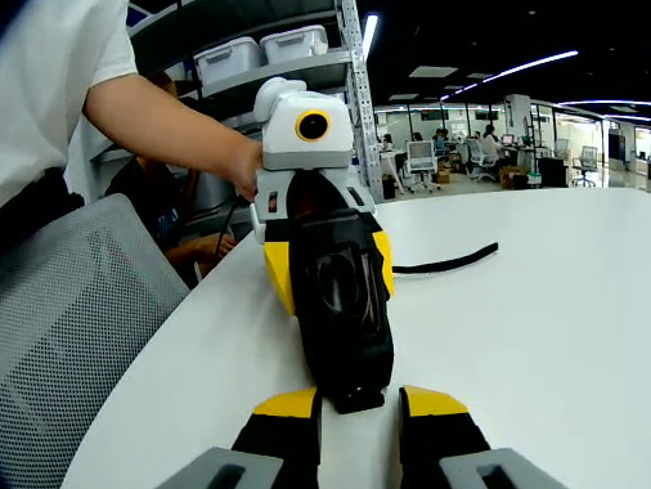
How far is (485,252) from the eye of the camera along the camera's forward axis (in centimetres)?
23.4

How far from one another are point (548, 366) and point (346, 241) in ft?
0.43

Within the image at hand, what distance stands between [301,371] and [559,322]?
0.569 feet

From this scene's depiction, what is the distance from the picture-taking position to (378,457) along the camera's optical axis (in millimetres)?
88

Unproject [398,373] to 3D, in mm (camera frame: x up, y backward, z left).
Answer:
(-71, -133, -38)

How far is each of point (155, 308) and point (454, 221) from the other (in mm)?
404

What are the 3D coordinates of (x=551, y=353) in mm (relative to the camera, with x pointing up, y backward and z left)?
(-62, -107, -128)

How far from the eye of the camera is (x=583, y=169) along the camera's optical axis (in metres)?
2.93

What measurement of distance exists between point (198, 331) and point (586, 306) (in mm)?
319

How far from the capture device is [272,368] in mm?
158

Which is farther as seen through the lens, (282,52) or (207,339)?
(282,52)

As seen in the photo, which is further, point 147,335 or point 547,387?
point 147,335

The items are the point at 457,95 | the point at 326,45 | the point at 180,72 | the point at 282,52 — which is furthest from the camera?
the point at 457,95

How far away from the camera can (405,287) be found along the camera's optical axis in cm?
21.9

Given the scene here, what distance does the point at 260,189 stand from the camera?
0.693 feet

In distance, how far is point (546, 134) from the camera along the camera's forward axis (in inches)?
151.46

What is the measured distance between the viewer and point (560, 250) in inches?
8.38

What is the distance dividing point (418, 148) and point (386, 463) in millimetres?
4326

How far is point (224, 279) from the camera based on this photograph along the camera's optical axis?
32.0 cm

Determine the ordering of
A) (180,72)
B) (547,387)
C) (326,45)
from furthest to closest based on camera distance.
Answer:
(180,72), (326,45), (547,387)

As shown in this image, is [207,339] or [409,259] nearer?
[207,339]

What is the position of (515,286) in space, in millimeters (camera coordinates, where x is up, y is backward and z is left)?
(-32, -180, -152)

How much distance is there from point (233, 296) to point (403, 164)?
4284 mm
